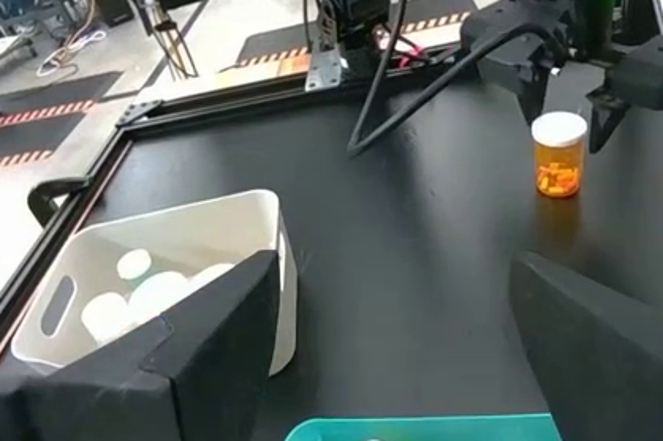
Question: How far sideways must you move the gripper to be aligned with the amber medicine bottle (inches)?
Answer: Probably 6.7 inches right.

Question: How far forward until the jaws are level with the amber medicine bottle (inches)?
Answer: The amber medicine bottle: 13.1 inches.

